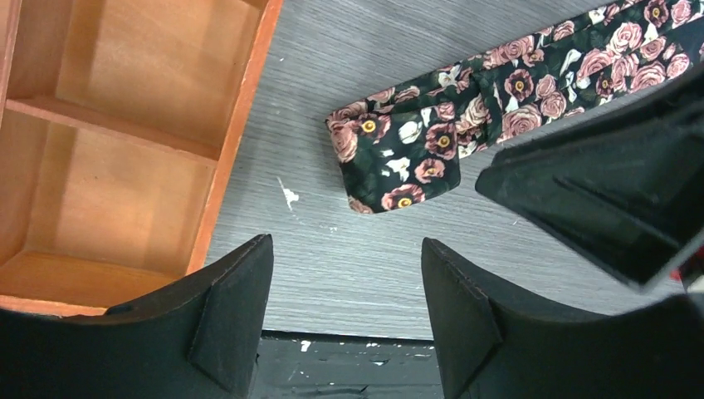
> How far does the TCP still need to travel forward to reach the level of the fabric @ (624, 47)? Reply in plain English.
For the fingertips to be even with the fabric @ (624, 47), the arm must advance 0.184 m.
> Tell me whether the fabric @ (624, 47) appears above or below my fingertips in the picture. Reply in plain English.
The fabric @ (624, 47) appears above the fingertips in the picture.
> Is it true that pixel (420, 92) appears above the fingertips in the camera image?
Yes.
